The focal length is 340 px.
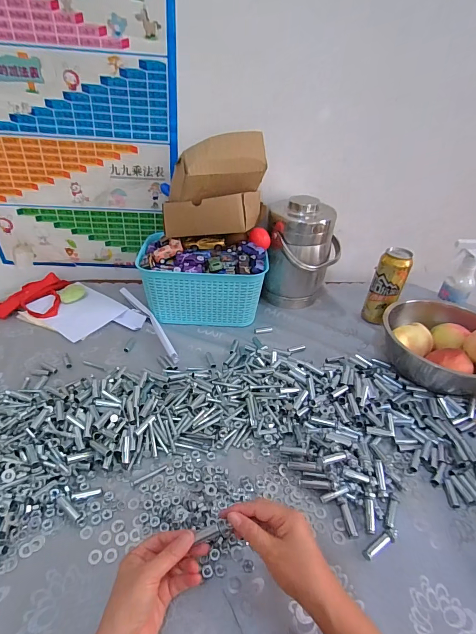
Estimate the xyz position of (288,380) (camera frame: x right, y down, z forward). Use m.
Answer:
(0.088, 0.117, 0.611)

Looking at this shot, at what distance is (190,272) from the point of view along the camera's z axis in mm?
705

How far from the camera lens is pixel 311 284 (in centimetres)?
86.1

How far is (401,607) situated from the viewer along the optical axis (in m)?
0.373

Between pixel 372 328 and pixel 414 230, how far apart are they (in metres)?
0.335

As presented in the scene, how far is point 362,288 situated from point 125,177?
2.215 feet

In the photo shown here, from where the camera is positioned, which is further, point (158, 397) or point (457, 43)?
point (457, 43)

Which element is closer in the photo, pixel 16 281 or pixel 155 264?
pixel 155 264

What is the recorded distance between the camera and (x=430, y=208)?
95.1 centimetres

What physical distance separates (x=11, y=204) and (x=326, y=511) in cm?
91.6

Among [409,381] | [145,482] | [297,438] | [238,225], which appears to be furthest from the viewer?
[238,225]

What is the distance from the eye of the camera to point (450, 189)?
36.63 inches

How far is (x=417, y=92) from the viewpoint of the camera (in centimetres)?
83.2

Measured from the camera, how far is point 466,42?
2.601 ft

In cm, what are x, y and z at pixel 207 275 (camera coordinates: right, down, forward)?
(-6.6, -8.1, 70.8)

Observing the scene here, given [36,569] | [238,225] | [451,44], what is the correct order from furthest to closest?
[451,44] → [238,225] → [36,569]

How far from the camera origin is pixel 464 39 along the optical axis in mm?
789

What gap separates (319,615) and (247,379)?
1.182ft

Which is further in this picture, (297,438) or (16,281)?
(16,281)

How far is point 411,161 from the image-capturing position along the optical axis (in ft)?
2.962

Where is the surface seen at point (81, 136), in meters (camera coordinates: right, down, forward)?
(-0.340, -0.384, 0.757)

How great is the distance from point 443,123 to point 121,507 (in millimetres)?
1031

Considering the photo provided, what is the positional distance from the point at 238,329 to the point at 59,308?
428 millimetres
